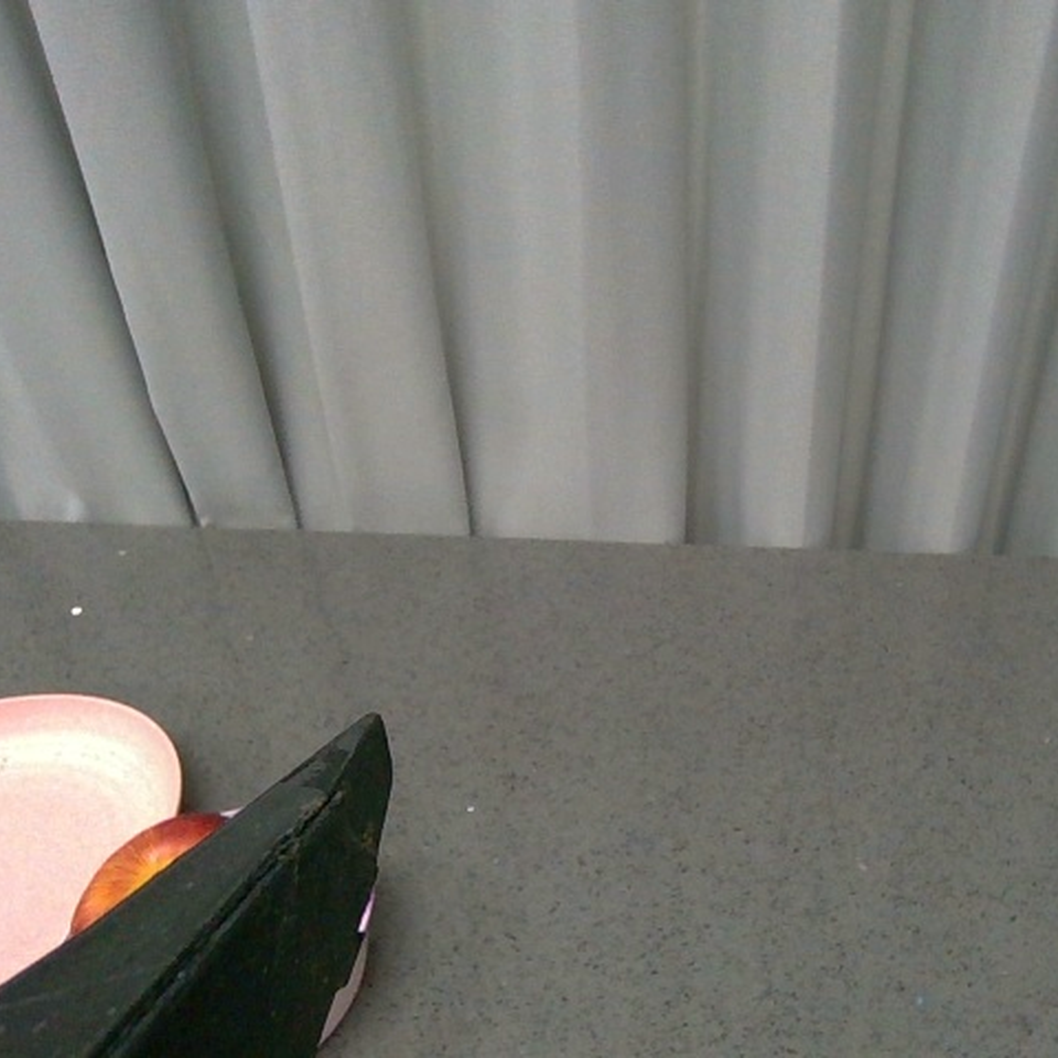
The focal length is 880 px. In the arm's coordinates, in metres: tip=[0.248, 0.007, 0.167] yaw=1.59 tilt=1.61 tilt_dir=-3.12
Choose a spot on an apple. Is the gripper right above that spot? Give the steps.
Apple: at (155, 849)
Where the gripper would land: below the image
Offset right in the image ≈ -0.202 m
Offset up in the image ≈ 0.153 m
Image right, in the arm's axes = (cos(yaw), sin(yaw)) = (cos(1.59), sin(1.59)) = (-0.019, 1.000)
Image up, in the arm's axes = (-sin(yaw), cos(yaw)) = (-1.000, -0.019)
Move = offset right * image right + offset up * image up = -0.202 * (-0.019, 1.000) + 0.153 * (-1.000, -0.019) = (-0.149, -0.205) m
Goal = tip + move = (0.248, 0.007) + (-0.149, -0.205) = (0.099, -0.198) m
Distance to move = sqrt((-0.149)^2 + (-0.205)^2) = 0.253 m
Lined up (within 0.02 m)? 0.253 >= 0.02, so no
